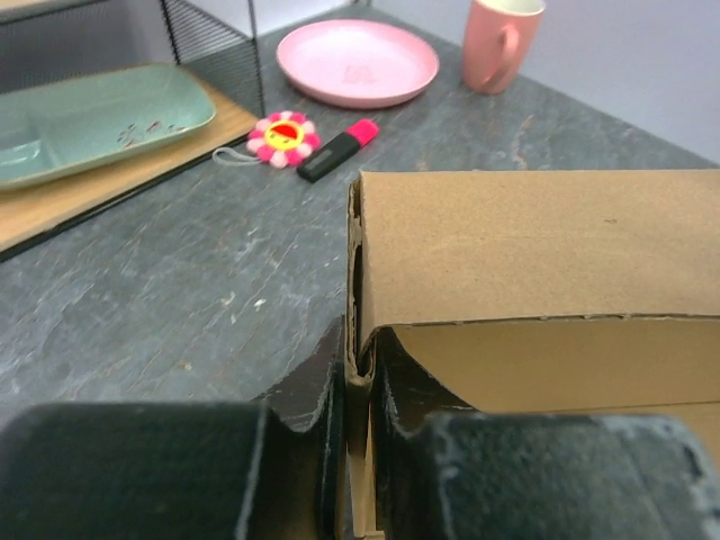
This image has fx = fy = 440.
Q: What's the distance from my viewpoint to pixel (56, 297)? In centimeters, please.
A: 32.5 centimeters.
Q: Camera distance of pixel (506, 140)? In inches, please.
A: The depth is 19.8 inches.
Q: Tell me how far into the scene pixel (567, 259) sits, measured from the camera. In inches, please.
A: Around 4.0 inches.
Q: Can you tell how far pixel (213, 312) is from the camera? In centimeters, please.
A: 33.0 centimeters.
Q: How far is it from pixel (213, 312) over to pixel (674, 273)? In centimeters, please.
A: The distance is about 29.7 centimeters.
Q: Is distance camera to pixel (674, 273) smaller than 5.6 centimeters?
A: Nope.
